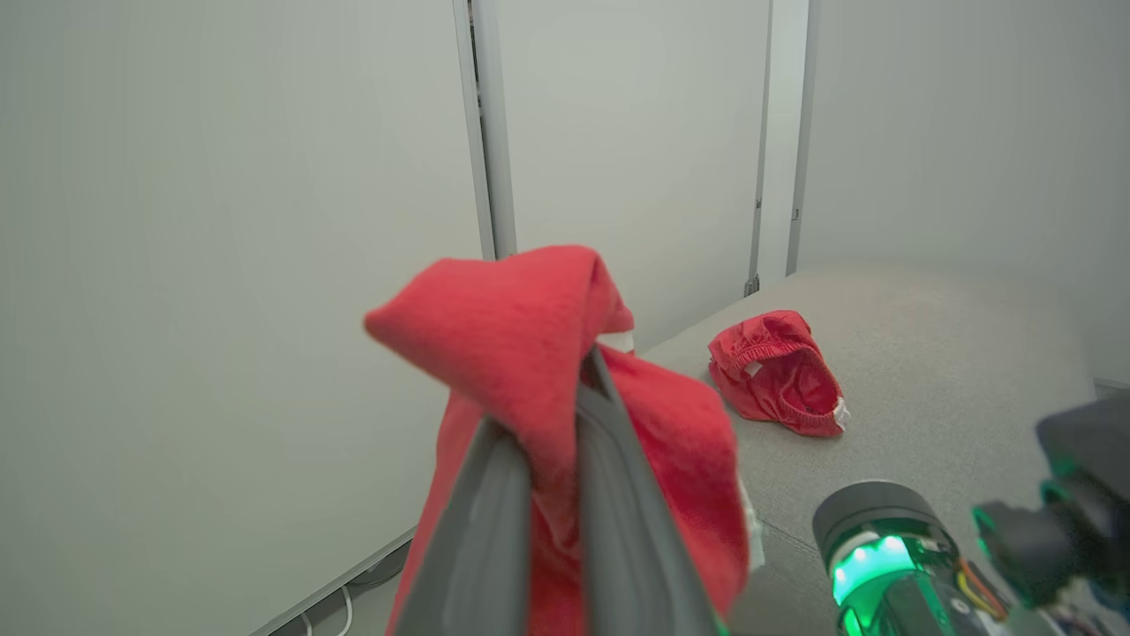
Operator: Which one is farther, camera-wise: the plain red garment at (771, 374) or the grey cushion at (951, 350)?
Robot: The grey cushion is further.
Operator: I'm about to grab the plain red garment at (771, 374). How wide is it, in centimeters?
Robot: 10.7 cm wide.
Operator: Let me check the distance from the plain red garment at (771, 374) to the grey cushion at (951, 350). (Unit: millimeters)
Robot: 348 mm
